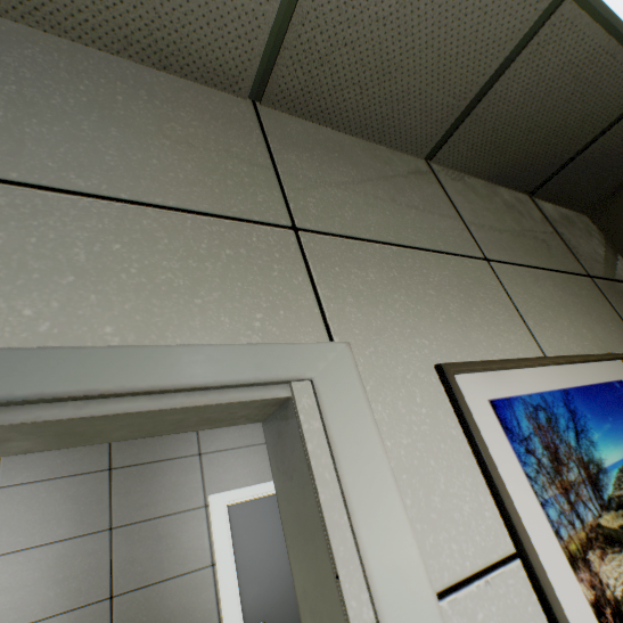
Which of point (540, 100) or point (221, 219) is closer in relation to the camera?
point (221, 219)

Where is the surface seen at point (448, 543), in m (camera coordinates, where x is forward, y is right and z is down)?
(0.82, 0.31, 0.52)

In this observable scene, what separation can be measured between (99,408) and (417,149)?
188 centimetres

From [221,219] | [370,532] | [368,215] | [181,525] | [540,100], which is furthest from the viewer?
[181,525]

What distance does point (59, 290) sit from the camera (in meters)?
0.72

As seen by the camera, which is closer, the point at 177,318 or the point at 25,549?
the point at 177,318

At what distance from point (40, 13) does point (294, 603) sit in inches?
170

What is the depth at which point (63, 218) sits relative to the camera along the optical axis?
2.66ft

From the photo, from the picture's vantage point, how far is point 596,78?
184cm

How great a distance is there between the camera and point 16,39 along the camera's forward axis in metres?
1.05

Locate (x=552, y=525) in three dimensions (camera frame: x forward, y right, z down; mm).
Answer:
(981, 647, 576)

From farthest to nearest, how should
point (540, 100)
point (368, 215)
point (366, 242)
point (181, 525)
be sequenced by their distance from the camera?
point (181, 525) → point (540, 100) → point (368, 215) → point (366, 242)

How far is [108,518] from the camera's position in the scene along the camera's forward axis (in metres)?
3.05

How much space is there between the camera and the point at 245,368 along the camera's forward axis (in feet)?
2.65

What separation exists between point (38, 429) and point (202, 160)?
34.2 inches

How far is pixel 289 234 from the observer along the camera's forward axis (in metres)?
1.15

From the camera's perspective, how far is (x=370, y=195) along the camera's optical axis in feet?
4.99

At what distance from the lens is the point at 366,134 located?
176cm

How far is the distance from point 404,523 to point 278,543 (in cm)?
337

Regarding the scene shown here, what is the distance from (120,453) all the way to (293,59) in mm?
3474

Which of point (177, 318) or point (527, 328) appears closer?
point (177, 318)

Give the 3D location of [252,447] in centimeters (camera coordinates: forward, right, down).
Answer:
(397, -66, 150)

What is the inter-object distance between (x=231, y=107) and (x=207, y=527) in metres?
3.49
